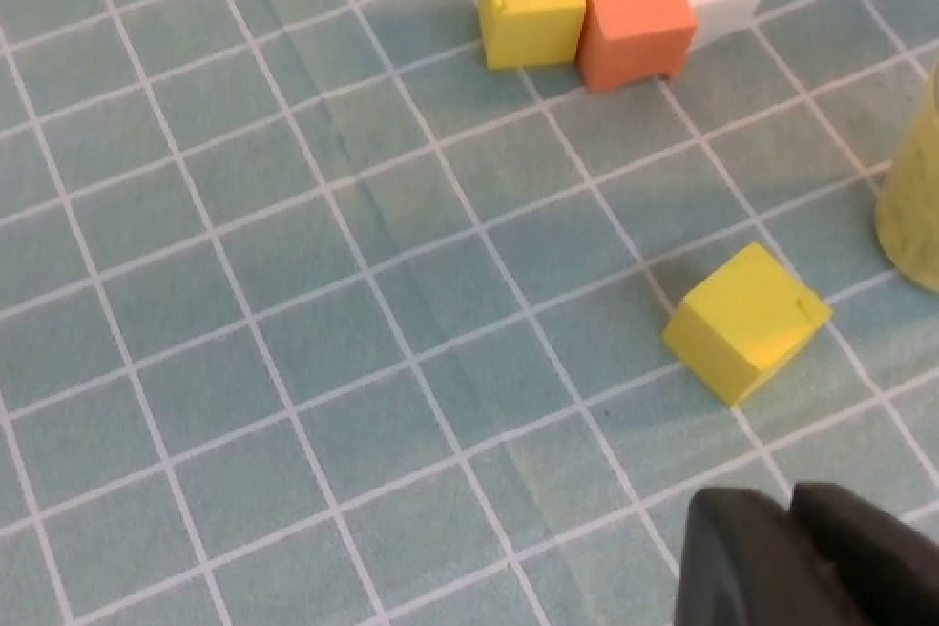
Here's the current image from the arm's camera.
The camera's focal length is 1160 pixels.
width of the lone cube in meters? 0.047 m.
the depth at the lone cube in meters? 0.381 m.
